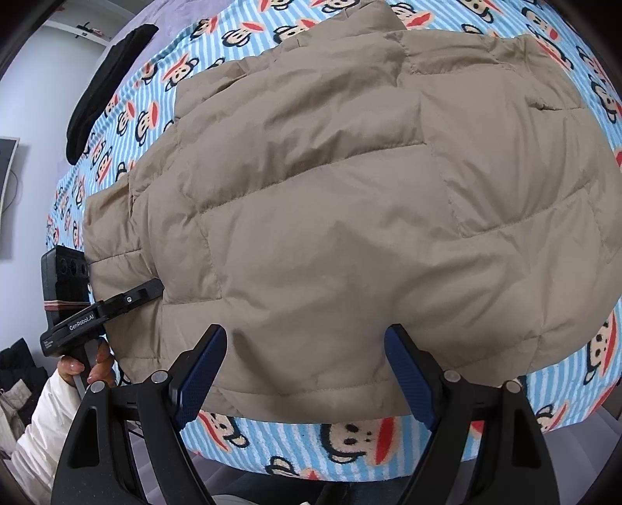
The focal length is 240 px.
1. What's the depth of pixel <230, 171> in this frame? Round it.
around 5 inches
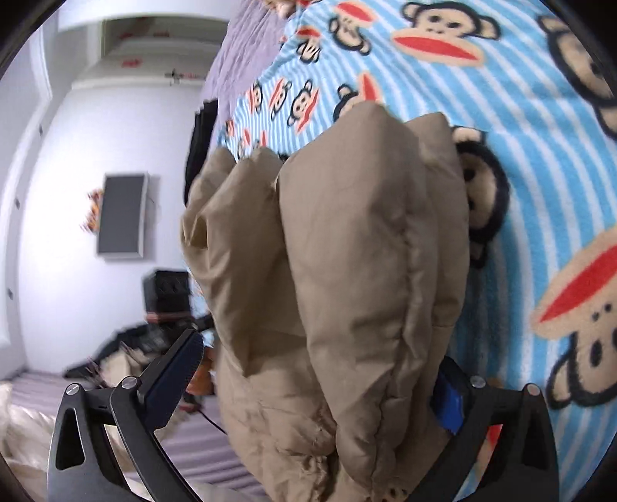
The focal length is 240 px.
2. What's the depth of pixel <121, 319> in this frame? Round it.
around 58 inches
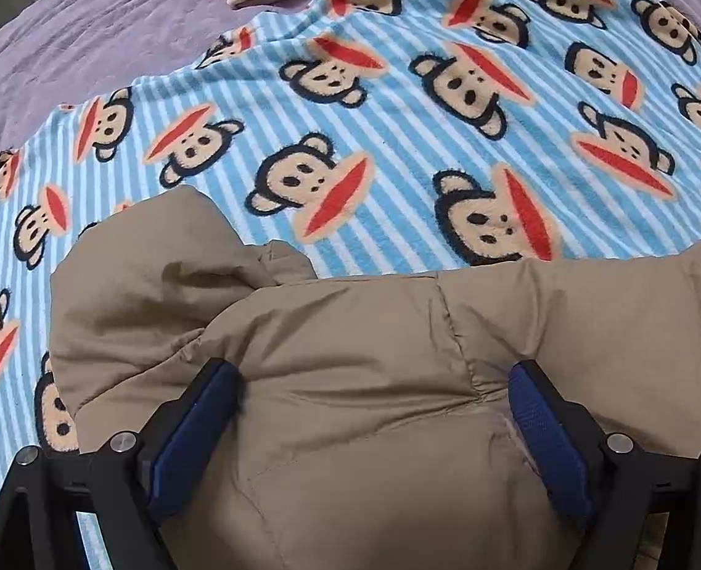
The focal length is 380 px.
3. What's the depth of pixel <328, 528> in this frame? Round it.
around 4 inches
